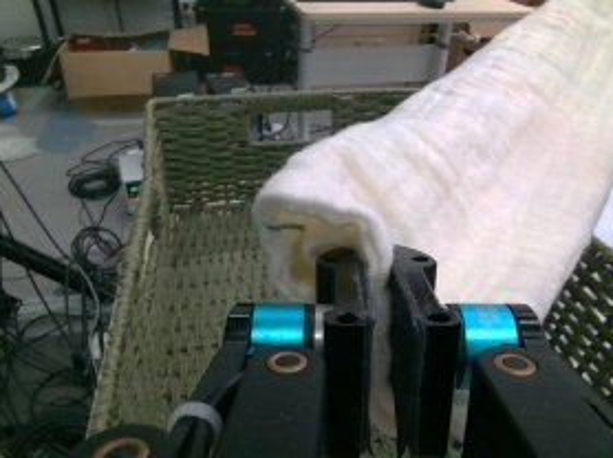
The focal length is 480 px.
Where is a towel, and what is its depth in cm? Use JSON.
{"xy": [468, 181], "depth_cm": 16.6}
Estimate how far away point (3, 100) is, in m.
2.325
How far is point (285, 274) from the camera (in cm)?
13.5
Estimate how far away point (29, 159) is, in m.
2.014
